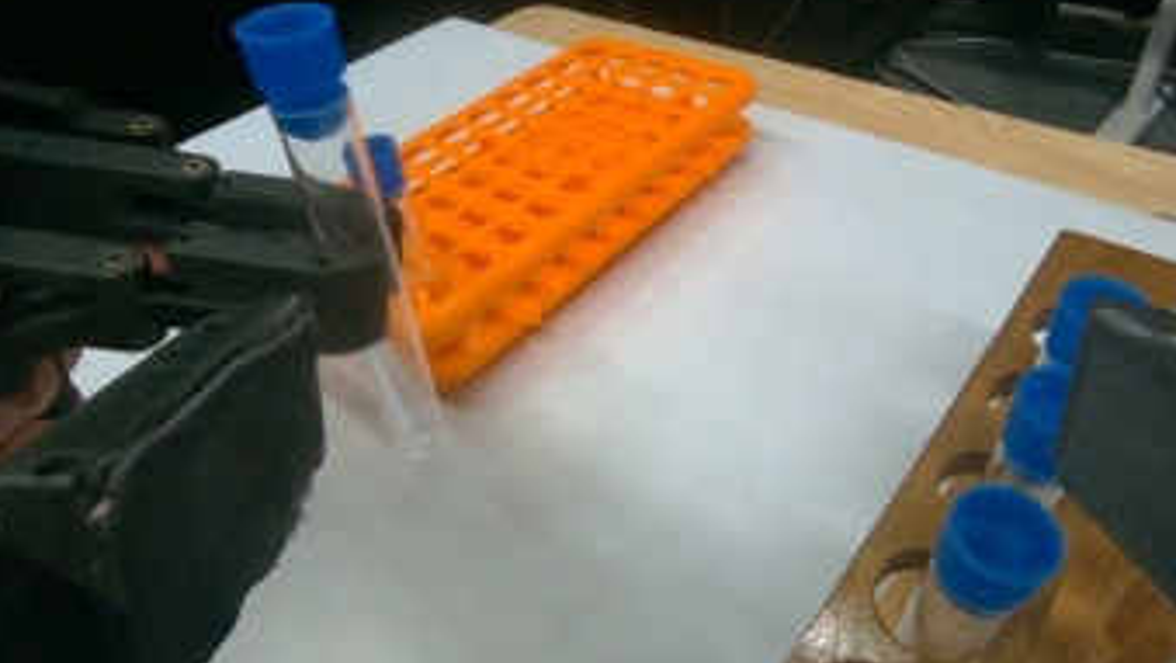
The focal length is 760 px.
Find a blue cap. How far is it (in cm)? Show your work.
Location: (1000, 543)
Endpoints: (947, 594), (1038, 503)
Apparent size = √((1038 − 947)² + (594 − 503)²) = 129 px
True size ≈ 2.0 cm
Distance = focal length × true size / apparent size = 760 × 2.0 / 129 = 11.8 cm
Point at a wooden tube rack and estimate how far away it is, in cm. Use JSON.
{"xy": [1097, 636], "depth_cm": 14.1}
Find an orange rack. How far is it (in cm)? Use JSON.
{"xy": [563, 164], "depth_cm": 35.8}
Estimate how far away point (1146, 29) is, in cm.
181.8
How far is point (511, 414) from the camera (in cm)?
30.7
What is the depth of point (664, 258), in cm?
37.4
